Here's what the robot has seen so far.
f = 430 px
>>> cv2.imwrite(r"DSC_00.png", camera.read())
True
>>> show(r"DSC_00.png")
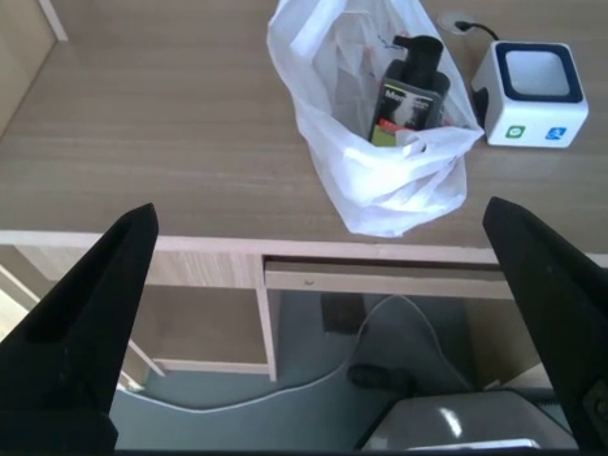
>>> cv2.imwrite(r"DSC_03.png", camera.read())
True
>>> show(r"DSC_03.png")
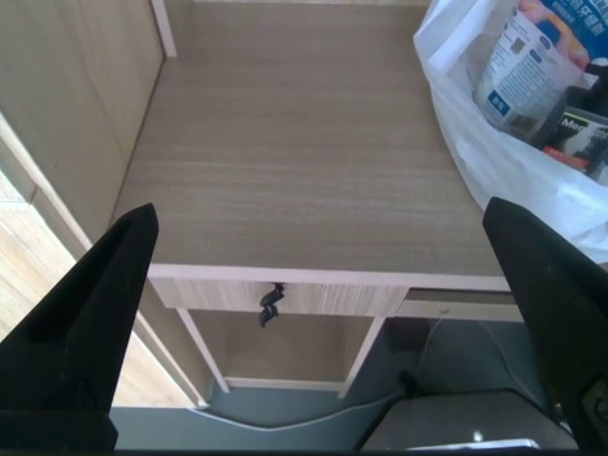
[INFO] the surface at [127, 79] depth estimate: 0.447 meters.
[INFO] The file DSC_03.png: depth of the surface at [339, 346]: 0.937 meters.
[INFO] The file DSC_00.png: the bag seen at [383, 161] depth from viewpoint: 0.350 meters.
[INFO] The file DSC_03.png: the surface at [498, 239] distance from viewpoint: 0.124 meters.
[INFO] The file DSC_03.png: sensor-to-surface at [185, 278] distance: 0.402 meters.
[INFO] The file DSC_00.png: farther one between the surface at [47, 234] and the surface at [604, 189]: The surface at [604, 189].
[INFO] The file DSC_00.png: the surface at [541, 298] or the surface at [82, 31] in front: The surface at [541, 298].
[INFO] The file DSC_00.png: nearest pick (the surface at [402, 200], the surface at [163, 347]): The surface at [402, 200].
